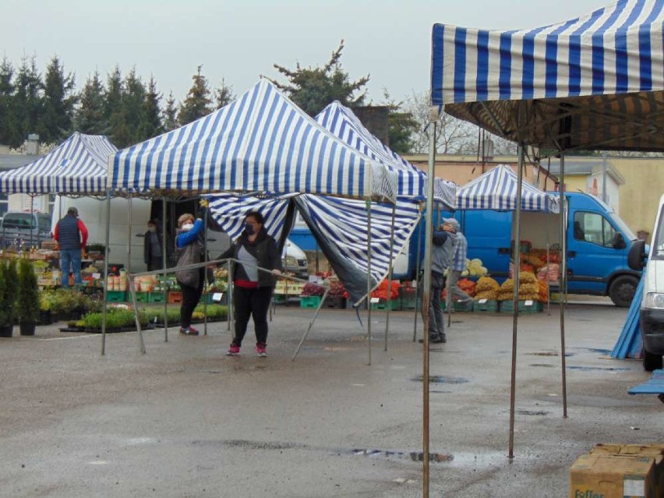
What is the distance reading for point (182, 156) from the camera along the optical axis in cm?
1455

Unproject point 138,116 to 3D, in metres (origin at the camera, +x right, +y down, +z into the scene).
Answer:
(-13.27, -9.08, 77.88)

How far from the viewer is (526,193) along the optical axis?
2792 centimetres

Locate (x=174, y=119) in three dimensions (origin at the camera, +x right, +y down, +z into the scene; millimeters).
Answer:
(-10451, -8610, 75625)

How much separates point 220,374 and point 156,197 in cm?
705

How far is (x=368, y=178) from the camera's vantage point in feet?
46.9

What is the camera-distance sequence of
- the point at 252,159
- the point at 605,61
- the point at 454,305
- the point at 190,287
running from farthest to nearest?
the point at 454,305
the point at 190,287
the point at 252,159
the point at 605,61

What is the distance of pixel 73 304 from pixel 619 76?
607 inches

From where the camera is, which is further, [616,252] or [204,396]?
[616,252]

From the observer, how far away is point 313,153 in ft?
47.6

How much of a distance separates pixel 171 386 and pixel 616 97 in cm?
571

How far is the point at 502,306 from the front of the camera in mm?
26875

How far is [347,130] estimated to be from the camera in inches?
744

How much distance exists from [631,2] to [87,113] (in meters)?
61.9

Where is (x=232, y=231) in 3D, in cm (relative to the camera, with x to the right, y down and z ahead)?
(-178, -31, 2033)

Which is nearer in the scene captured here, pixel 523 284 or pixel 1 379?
pixel 1 379

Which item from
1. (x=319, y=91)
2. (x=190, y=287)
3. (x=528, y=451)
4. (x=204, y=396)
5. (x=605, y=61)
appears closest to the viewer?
(x=605, y=61)

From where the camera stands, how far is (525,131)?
30.3ft

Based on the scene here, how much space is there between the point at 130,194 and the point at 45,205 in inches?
1497

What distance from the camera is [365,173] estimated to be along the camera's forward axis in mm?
14305

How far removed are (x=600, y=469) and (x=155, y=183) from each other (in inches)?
365

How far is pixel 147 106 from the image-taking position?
7481cm

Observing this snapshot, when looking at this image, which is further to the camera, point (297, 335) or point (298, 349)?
point (297, 335)
